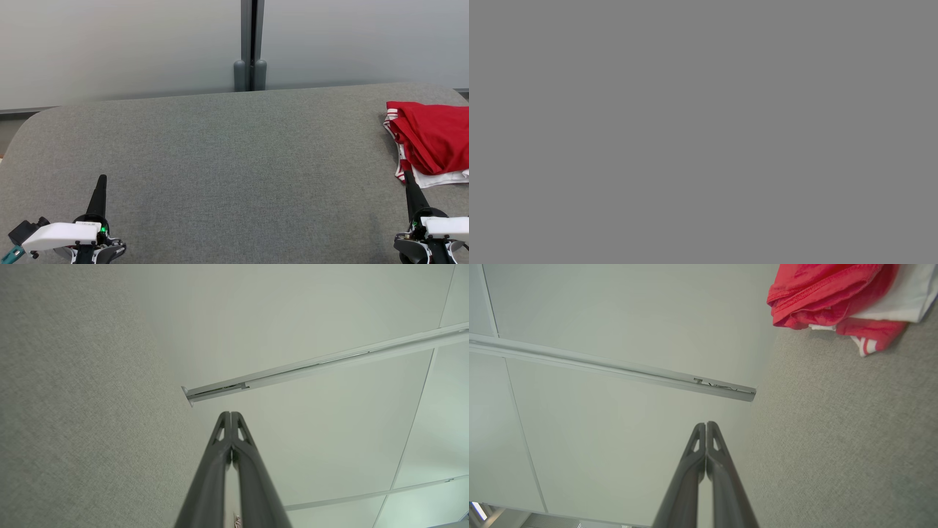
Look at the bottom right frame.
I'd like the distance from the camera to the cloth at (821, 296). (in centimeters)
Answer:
14.5 cm
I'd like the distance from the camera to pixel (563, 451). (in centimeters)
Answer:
89.0 cm
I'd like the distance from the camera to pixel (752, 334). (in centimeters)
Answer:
65.8 cm
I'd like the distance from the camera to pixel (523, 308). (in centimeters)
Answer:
61.7 cm
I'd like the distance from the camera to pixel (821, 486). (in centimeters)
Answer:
17.7 cm
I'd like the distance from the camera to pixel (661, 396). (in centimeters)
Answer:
77.7 cm
